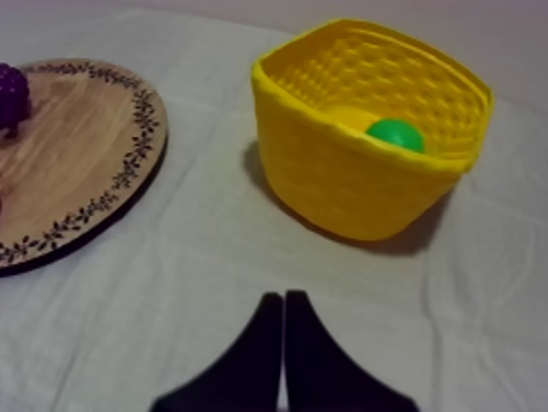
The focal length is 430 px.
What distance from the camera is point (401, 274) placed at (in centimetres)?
33.1

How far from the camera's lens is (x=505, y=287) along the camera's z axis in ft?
1.100

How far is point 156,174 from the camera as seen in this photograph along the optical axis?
0.365m

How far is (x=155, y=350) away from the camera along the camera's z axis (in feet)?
0.843

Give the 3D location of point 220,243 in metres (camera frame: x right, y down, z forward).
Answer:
(-0.041, 0.029, 0.324)

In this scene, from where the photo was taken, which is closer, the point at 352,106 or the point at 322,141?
the point at 322,141

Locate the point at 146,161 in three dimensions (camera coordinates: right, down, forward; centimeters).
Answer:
(-11.0, -3.8, 35.2)

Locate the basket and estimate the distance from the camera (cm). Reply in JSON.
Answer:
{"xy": [342, 180], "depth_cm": 29.1}

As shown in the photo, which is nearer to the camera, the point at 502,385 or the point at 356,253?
the point at 502,385

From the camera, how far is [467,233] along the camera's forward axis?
14.69 inches

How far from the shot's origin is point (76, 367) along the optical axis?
0.779ft

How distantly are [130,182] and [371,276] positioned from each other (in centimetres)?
20.7

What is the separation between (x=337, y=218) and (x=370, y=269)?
49mm

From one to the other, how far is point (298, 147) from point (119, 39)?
37.5 centimetres

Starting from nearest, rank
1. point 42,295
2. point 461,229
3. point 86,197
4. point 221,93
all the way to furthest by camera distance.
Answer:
1. point 42,295
2. point 86,197
3. point 461,229
4. point 221,93

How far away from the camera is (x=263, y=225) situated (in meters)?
0.344

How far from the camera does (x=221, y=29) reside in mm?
580

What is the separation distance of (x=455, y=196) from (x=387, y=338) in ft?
0.624

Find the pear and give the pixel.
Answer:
[394, 135]
